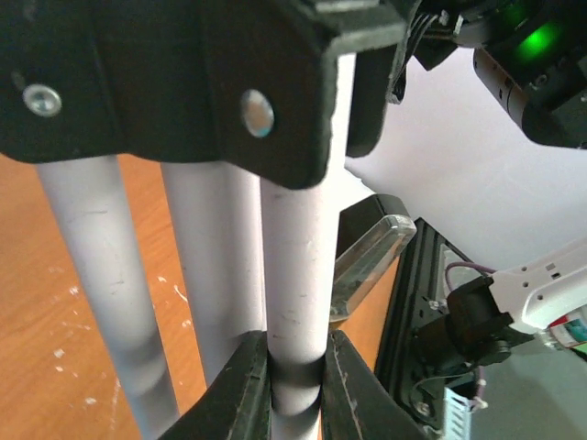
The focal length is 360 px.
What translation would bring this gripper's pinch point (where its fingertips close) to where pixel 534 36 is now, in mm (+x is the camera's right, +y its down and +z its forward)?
(107, -117, 63)

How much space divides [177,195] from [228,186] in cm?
1.1

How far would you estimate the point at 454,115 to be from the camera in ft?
2.036

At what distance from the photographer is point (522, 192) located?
0.643 m

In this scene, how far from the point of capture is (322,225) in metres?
0.064

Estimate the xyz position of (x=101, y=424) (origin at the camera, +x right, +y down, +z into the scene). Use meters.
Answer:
(-0.147, 0.158, 0.275)

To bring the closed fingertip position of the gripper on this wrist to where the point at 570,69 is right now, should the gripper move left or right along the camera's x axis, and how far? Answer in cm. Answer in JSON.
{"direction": "right", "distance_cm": 11.7}

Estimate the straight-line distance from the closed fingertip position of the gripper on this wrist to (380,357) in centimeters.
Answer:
41.8

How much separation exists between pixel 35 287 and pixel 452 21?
355 mm

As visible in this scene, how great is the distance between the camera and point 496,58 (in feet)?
0.559

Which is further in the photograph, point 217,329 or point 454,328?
point 454,328

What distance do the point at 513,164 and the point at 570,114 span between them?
1.766 ft

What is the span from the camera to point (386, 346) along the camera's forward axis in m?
0.482

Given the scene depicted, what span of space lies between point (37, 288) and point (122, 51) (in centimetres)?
33.1

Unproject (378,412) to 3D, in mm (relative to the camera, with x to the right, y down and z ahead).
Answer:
(14, 30, 56)

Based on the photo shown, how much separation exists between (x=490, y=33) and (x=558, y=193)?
605mm

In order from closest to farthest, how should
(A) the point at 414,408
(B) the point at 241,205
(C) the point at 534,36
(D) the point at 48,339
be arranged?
(B) the point at 241,205, (C) the point at 534,36, (D) the point at 48,339, (A) the point at 414,408

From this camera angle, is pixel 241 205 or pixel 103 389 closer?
pixel 241 205

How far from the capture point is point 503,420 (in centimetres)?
51.8

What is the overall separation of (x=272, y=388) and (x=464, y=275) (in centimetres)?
73.3

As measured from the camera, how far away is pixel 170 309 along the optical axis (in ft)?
1.176

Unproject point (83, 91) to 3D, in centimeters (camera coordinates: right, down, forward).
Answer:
(-3.2, -2.0, 5.4)

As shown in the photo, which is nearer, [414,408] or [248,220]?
[248,220]

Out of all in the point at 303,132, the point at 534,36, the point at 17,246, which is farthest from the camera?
the point at 17,246

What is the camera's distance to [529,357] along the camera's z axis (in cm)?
65.7

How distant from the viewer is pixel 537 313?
36.3 cm

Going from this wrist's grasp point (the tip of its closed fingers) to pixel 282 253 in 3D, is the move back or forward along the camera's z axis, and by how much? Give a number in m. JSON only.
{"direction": "back", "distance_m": 0.029}
